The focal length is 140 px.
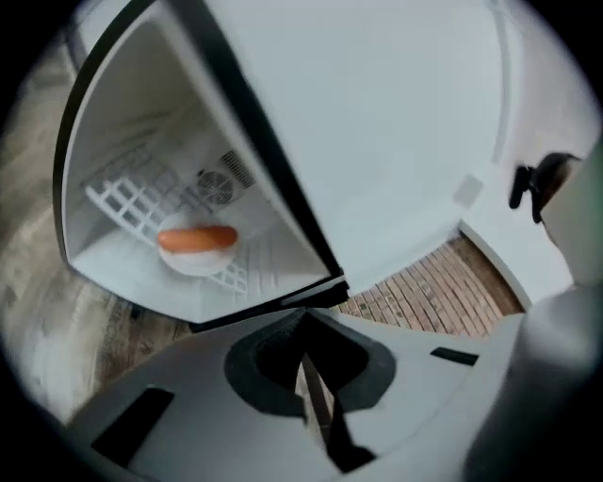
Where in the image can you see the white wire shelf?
(122,202)

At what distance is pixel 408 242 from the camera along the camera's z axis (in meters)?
0.75

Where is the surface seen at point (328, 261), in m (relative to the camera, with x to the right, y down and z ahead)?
(0.039, 0.033, 0.215)

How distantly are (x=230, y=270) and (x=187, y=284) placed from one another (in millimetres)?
195

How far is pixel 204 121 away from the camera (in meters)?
0.19

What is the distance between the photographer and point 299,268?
286 millimetres

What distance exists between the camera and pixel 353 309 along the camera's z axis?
842mm

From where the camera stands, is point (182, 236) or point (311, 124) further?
point (311, 124)

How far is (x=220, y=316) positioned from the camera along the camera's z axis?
1.011 ft

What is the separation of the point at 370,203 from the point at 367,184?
4.04 inches

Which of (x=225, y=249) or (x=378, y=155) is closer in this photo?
(x=225, y=249)

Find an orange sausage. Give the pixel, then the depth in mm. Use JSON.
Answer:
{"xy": [195, 238], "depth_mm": 220}

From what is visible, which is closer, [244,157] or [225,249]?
[244,157]

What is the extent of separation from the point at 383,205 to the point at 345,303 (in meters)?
0.66

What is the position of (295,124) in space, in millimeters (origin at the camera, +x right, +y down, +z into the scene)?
(-21, -335, 347)

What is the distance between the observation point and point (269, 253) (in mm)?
345

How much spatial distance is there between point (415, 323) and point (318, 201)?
861mm

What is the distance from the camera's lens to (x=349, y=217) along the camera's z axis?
63.7 cm

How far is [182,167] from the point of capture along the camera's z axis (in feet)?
0.74

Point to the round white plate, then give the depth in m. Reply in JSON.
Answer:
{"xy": [195, 260], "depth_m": 0.218}
